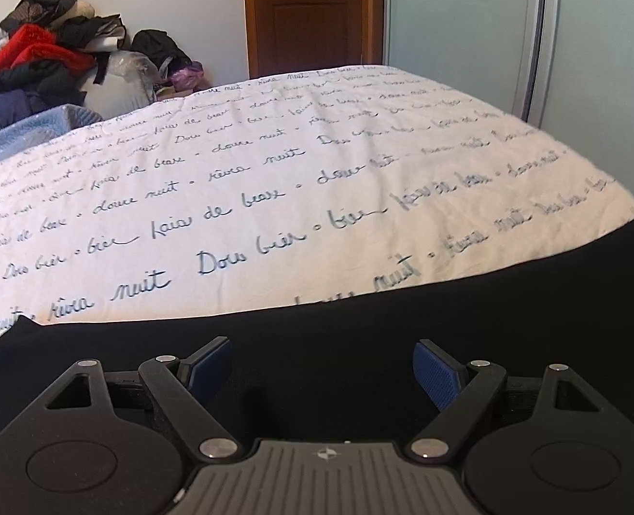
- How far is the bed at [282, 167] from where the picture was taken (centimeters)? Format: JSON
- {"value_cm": 35.5}
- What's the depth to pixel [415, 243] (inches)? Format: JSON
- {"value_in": 10.1}
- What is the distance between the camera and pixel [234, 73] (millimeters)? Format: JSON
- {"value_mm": 2200}
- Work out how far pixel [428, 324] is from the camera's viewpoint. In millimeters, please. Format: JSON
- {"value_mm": 202}
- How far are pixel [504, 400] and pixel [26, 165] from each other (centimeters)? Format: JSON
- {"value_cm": 69.5}
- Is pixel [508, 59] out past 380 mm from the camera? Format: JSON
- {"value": true}
